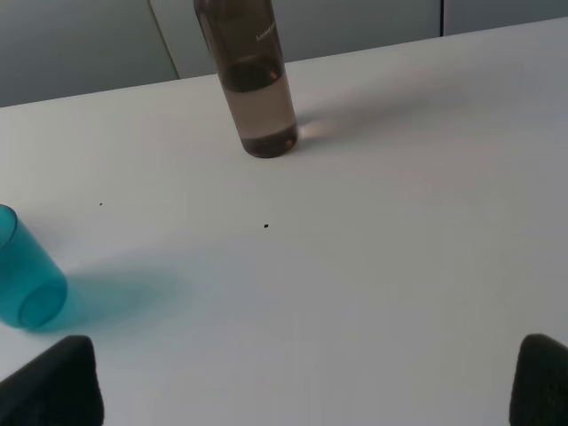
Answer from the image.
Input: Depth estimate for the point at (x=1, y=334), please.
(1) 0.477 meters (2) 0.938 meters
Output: (1) 0.477 meters
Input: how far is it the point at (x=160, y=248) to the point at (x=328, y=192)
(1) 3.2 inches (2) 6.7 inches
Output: (2) 6.7 inches
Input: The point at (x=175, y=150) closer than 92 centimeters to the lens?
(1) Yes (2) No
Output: (1) Yes
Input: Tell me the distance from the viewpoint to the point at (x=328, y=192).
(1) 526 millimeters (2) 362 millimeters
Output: (1) 526 millimeters
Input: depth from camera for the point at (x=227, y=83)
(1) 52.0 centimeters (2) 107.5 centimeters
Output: (1) 52.0 centimeters
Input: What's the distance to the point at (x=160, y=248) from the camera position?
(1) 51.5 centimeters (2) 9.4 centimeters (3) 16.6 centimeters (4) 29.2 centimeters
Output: (1) 51.5 centimeters
